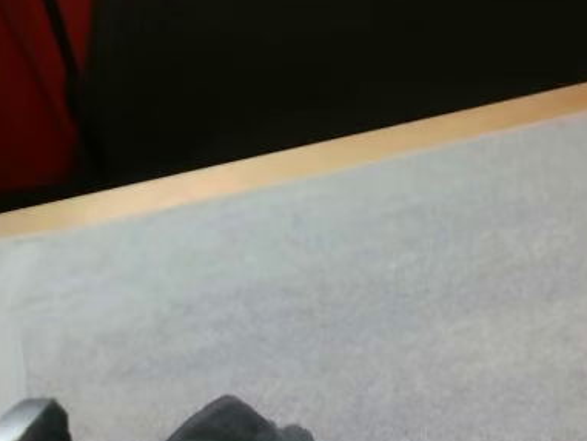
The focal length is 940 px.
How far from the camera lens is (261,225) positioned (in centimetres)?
84.4

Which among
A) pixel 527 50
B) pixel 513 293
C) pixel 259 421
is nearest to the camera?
pixel 259 421

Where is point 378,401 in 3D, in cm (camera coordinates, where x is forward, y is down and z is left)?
(65.2, 12.6, -5.9)

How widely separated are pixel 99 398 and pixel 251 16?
0.710m

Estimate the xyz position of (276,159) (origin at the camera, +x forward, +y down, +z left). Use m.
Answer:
(0.931, -0.060, 0.017)

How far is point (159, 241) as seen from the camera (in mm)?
849

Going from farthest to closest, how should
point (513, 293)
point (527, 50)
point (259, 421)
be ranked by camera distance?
point (527, 50)
point (513, 293)
point (259, 421)

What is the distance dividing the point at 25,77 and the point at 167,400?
2.467ft

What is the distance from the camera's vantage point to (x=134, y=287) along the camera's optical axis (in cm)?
80.1

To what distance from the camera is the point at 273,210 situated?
0.858 metres

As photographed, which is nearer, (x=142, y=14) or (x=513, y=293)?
(x=513, y=293)

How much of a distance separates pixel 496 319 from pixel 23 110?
0.858m

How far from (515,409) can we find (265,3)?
783mm

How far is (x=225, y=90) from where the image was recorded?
1343mm

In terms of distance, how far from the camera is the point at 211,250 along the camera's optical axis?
825 mm

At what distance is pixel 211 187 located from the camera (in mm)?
910

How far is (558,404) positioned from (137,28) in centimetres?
88.0

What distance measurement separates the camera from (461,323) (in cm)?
70.0

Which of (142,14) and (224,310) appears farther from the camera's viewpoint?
(142,14)

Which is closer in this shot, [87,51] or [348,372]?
[348,372]

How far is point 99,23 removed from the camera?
1.301 m

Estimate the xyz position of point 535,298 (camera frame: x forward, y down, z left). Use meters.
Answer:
(0.708, 0.059, -0.182)

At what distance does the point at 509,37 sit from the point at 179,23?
1.482 feet
